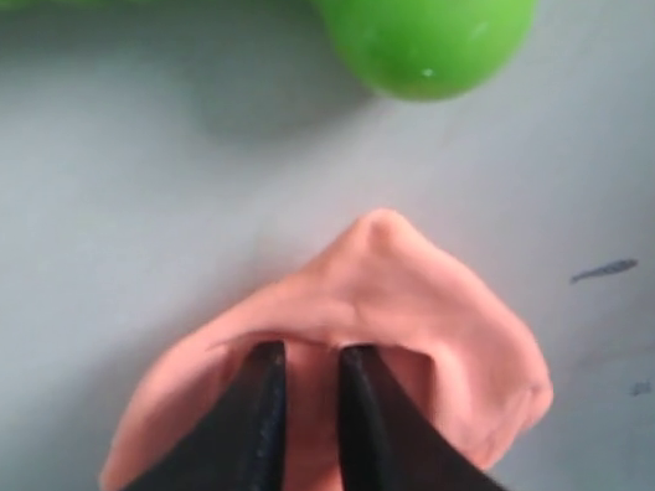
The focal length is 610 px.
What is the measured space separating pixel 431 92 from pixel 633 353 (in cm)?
8.3

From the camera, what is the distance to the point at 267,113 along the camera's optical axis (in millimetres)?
109

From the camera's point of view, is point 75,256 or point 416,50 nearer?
point 416,50

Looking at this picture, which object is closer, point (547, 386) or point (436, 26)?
point (436, 26)

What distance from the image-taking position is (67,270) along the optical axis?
11.8 cm

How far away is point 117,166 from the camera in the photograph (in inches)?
4.37

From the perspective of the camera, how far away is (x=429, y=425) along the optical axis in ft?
0.289

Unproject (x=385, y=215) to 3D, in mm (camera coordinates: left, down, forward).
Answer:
(-11, -6, 113)

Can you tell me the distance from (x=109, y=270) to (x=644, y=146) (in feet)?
0.345

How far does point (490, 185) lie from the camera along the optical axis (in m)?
0.118

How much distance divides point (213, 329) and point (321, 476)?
0.122 ft

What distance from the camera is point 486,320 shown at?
0.112 m

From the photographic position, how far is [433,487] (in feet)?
0.236

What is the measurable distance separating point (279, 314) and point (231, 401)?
22mm

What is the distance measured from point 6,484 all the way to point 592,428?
131mm

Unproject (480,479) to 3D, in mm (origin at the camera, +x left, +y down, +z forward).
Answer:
(-18, 28, 75)

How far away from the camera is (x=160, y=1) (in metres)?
0.101

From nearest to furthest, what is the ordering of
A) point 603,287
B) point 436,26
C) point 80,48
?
point 436,26
point 80,48
point 603,287

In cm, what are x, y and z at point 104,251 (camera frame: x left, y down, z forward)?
(4.3, 0.1, 11.7)

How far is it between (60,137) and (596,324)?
11.3cm

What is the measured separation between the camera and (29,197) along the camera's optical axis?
112 millimetres

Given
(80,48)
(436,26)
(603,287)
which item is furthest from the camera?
(603,287)

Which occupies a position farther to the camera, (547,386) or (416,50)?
(547,386)
